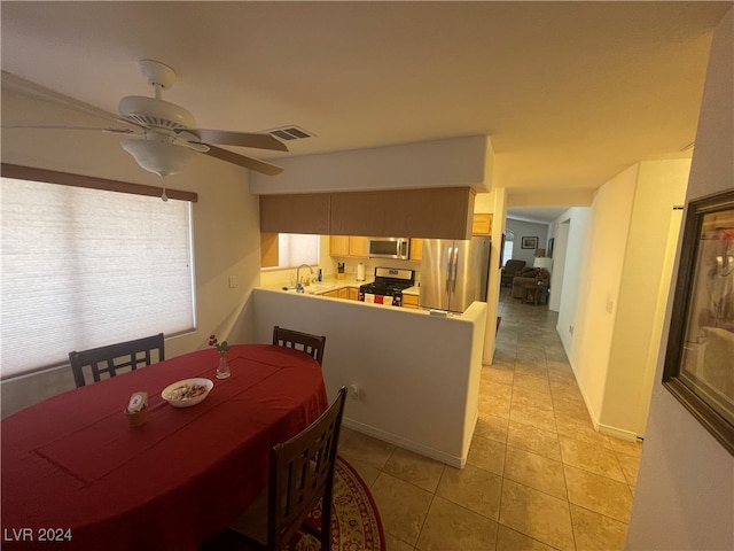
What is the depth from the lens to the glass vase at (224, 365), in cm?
182.4
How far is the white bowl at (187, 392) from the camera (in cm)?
155.9
